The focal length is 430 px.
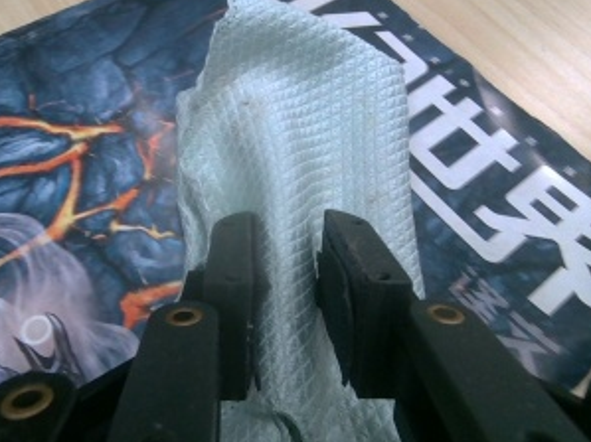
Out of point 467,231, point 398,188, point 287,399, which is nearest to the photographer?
point 287,399

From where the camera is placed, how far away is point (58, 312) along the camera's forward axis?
0.101 meters

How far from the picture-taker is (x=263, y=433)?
0.085 meters

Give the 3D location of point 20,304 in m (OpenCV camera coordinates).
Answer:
(-0.069, 0.021, 0.100)

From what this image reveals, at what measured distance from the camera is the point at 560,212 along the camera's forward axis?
0.442 ft

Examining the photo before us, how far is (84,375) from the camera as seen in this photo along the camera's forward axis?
9.7 centimetres

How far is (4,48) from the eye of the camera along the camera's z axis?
0.424 feet

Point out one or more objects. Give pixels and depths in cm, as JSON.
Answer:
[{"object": "cloth", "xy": [295, 131], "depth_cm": 10.1}]

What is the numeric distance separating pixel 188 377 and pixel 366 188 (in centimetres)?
6.7

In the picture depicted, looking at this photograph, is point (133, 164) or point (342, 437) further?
point (133, 164)

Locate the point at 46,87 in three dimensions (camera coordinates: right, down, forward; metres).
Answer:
(-0.078, -0.042, 0.126)

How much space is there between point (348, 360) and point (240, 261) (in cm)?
2.6

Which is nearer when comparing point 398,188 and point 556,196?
point 398,188

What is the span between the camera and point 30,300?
10.1cm

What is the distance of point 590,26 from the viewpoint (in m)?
0.194

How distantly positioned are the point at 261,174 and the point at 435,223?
0.193 feet

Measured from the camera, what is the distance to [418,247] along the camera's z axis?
0.388 feet

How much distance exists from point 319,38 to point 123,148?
0.208ft
